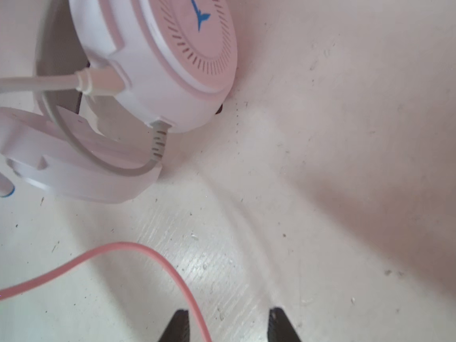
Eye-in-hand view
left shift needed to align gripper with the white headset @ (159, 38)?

Yes

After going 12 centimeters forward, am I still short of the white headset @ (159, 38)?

No

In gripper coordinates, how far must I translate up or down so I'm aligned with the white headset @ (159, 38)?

Up: 8.4 centimeters

